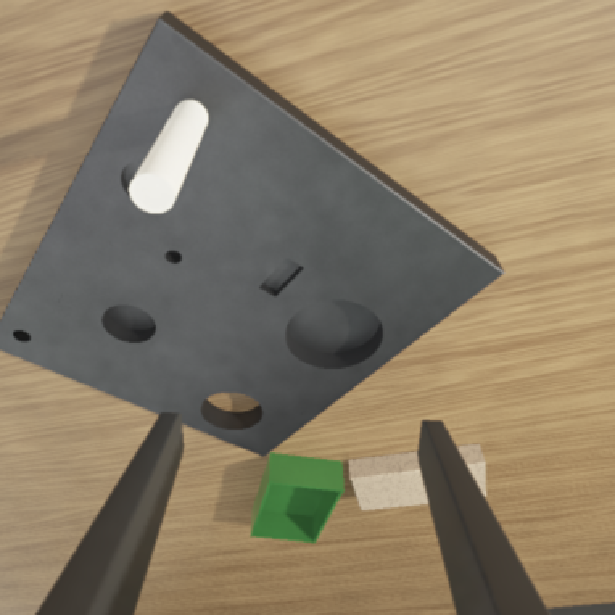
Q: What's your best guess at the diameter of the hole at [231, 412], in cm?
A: 3 cm
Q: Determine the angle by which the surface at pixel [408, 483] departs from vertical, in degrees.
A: 90 deg
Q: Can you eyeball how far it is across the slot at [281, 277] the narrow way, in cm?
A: 1 cm
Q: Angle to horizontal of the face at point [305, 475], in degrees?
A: 90 deg
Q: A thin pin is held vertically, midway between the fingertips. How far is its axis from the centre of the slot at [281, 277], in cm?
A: 2 cm
